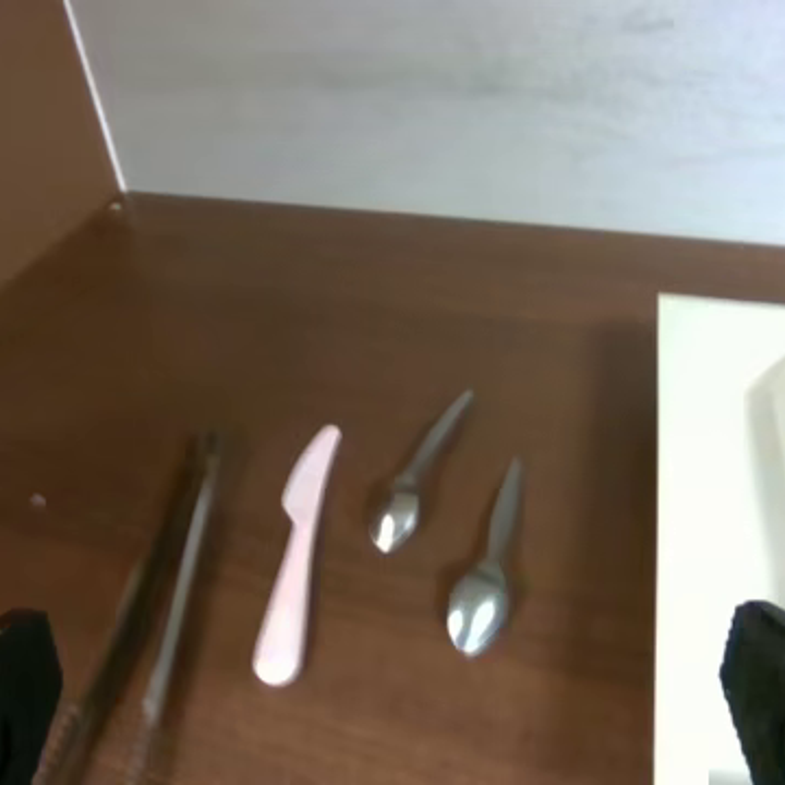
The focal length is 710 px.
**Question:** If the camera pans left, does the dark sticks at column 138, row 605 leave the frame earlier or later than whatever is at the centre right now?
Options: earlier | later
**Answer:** later

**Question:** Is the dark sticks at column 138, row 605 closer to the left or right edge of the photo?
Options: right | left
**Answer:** left

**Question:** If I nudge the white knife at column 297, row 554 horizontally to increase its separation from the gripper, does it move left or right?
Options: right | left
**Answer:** left

